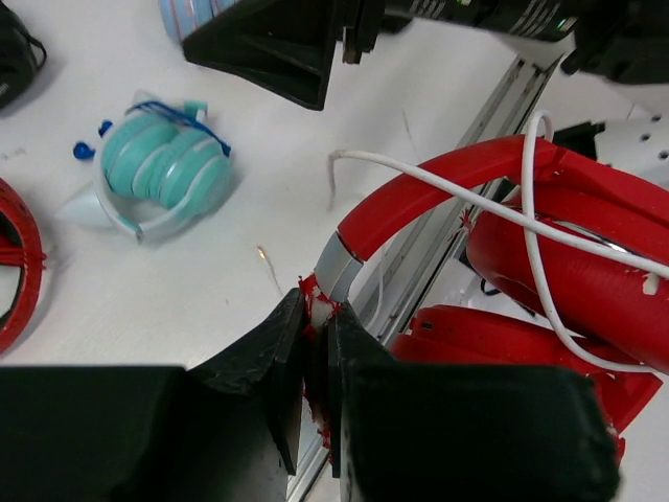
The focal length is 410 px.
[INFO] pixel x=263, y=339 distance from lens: 9.5 cm
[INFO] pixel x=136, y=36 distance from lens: 49.4 cm
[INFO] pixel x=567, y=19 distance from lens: 21.1 cm
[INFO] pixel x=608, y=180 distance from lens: 11.6 cm
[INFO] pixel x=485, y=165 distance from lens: 11.2 cm
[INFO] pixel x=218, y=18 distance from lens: 19.6 cm
